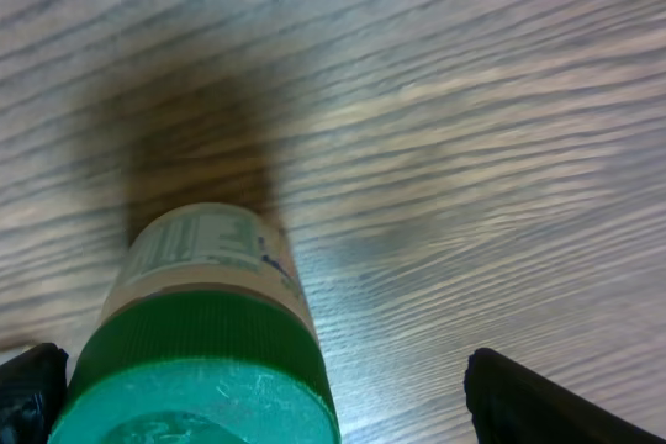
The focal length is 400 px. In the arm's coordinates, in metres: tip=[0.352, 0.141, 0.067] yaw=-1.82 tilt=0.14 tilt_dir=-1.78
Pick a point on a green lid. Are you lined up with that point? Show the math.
Green lid: pixel (200, 369)
Where the gripper would land: (274, 367)
Offset right in the picture ≈ -0.016 m
Offset up in the picture ≈ 0.015 m
Picture right, in the arm's axes = (cos(yaw), sin(yaw)) = (cos(-1.82), sin(-1.82)) = (-0.247, -0.969)
Picture up, in the arm's axes = (-sin(yaw), cos(yaw)) = (0.969, -0.247)
Move = offset right · picture right + offset up · picture up = -0.016 · (-0.247, -0.969) + 0.015 · (0.969, -0.247) = (0.018, 0.012) m
Goal = tip + move = (0.352, 0.141) + (0.018, 0.012) = (0.370, 0.153) m
Distance to move = √(0.018² + 0.012²) = 0.022 m
Lined up (within 0.02 m)? 0.022 ≥ 0.02, so no
